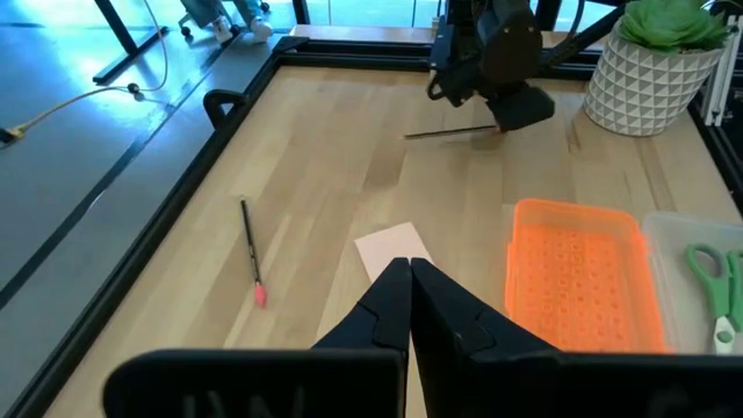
Of the gripper's left or right sides in the wrist camera view, which one lacks the pencil at (261, 296)? -> right
In the horizontal range covered by the pencil at (261, 296) and the green-handled scissors at (721, 282), is the pencil at (261, 296) at the right or left end? -> left
